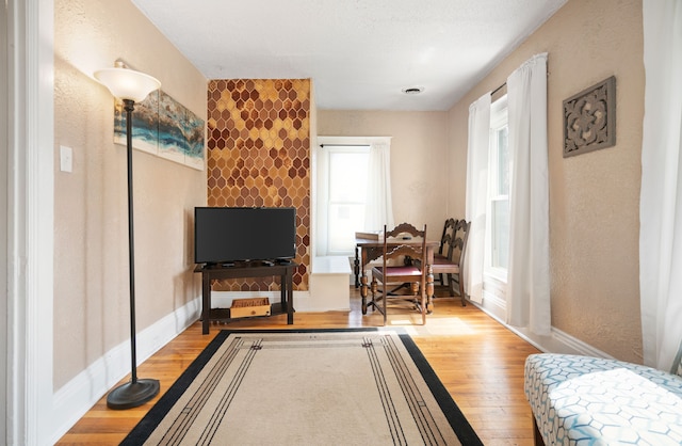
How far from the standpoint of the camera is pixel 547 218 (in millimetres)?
2641

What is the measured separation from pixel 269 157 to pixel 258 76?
34.1 inches

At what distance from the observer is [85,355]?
197 centimetres

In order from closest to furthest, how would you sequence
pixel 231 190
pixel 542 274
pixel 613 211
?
pixel 613 211 → pixel 542 274 → pixel 231 190

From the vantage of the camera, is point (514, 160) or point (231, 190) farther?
point (231, 190)

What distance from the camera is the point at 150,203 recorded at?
2.70 m

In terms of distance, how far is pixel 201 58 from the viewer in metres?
3.31

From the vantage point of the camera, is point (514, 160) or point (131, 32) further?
point (514, 160)

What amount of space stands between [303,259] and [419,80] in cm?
239

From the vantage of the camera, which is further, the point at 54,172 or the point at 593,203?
the point at 593,203

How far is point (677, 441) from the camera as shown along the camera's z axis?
1006 mm

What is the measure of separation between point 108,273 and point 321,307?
2149mm

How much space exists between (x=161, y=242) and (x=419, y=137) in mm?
3740

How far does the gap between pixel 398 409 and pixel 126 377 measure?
179 cm

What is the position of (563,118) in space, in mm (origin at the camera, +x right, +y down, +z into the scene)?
(1603, -749, 2506)

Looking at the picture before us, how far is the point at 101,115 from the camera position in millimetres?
2109

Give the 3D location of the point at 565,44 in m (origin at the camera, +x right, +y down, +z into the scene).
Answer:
(1.60, -1.28, 2.48)

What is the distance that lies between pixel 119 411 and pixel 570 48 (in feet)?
12.0

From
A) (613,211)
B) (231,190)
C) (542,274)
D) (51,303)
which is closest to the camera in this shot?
(51,303)

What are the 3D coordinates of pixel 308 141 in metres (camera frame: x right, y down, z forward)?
(-0.36, -0.91, 3.87)

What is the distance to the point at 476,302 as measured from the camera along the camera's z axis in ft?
13.0

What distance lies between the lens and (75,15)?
6.16ft

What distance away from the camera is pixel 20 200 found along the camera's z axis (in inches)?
59.9
